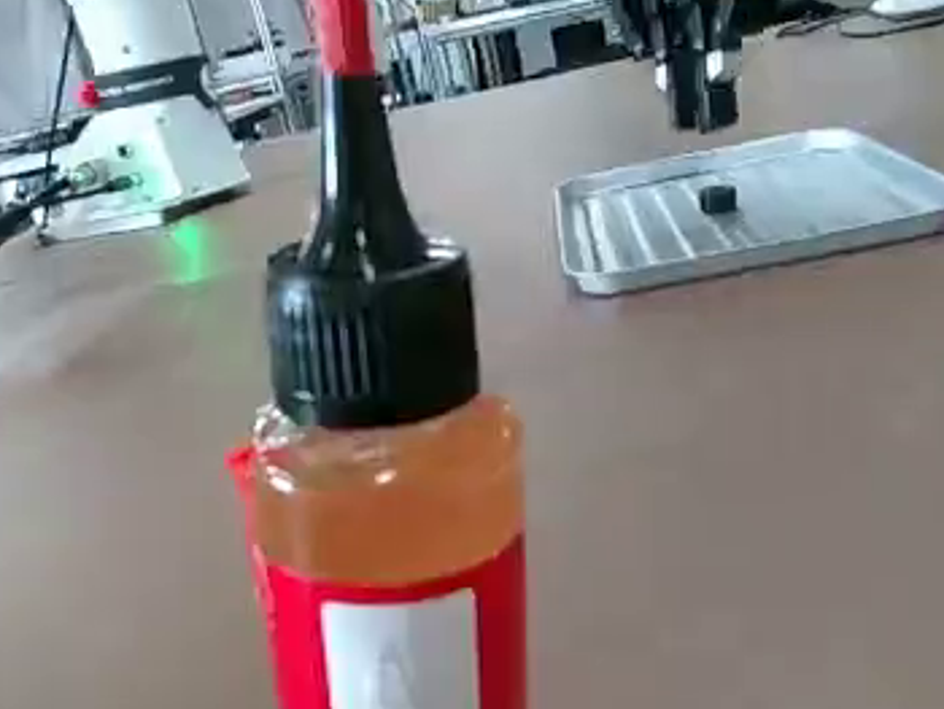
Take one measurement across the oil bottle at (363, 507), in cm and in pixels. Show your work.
Physical size ~ 3.0 cm
Edge pixels: (250, 511), (522, 503)
Apparent size = sqrt((522 - 250)**2 + (511 - 503)**2) = 272 px
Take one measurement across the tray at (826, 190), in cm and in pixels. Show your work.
Physical size ~ 20.0 cm
Edge pixels: (560, 242), (934, 170)
Apparent size = sqrt((934 - 560)**2 + (242 - 170)**2) = 381 px
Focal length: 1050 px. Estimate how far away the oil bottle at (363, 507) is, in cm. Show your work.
Depth = focal length * physical size / apparent size = 1050 * 3.0 / 272 = 11.6 cm
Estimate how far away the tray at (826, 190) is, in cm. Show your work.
Depth = focal length * physical size / apparent size = 1050 * 20.0 / 381 = 55.1 cm
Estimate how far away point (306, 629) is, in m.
0.113
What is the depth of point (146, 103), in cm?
106.0
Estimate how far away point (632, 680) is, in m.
0.236
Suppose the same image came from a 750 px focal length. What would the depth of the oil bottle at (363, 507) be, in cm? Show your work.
Depth = focal length * physical size / apparent size = 750 * 3.0 / 272 = 8.3 cm
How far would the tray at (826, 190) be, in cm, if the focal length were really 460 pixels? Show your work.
Depth = focal length * physical size / apparent size = 460 * 20.0 / 381 = 24.1 cm
